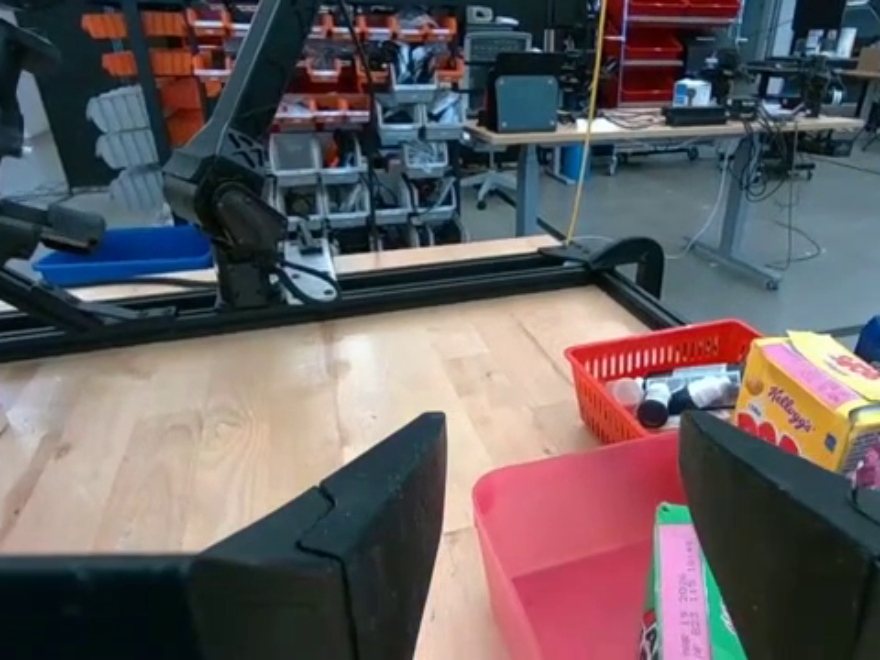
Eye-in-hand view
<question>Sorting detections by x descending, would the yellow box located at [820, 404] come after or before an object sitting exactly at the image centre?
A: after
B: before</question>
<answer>B</answer>
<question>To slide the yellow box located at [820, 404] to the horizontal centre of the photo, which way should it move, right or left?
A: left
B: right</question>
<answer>A</answer>
